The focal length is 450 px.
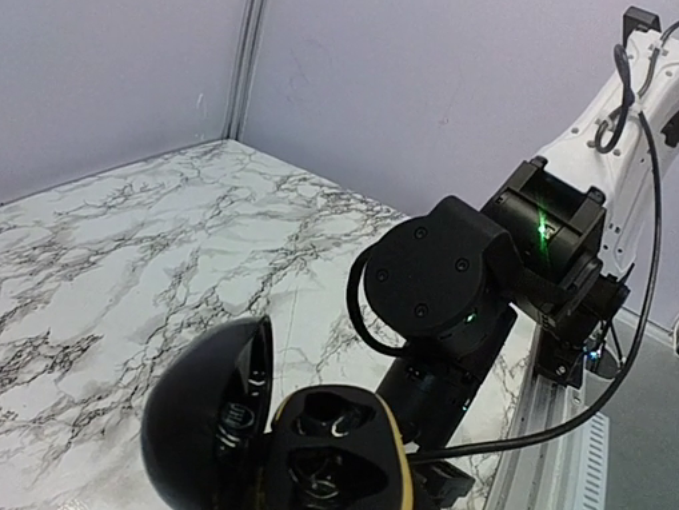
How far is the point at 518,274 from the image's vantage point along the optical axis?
8.93 inches

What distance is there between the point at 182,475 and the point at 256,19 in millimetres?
957

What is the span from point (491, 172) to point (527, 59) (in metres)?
0.211

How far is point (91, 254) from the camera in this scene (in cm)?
49.8

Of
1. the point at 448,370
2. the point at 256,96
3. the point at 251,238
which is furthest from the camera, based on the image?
the point at 256,96

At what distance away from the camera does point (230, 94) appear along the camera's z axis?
0.924 meters

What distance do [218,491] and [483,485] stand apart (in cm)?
36.4

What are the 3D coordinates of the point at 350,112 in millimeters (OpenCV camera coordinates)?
(21, -276, 849)

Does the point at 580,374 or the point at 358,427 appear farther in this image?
the point at 580,374

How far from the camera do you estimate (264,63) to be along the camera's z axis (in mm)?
896

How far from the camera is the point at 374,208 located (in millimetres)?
796

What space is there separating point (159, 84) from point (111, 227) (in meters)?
0.333

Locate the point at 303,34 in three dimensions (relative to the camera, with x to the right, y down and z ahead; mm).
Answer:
(-71, -443, 831)

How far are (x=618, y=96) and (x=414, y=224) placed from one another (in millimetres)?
200

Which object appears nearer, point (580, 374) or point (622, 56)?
point (622, 56)

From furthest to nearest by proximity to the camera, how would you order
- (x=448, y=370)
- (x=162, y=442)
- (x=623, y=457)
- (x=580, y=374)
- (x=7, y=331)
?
(x=580, y=374)
(x=623, y=457)
(x=7, y=331)
(x=448, y=370)
(x=162, y=442)

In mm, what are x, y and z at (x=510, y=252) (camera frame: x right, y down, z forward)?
(83, -1, 209)

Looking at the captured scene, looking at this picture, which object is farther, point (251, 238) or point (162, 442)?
point (251, 238)

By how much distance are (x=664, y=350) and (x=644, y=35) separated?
574 millimetres

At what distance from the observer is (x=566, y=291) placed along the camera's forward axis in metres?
0.237

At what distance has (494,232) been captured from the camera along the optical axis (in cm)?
19.6

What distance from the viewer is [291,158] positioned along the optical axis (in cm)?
95.0

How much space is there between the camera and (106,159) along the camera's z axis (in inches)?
27.98
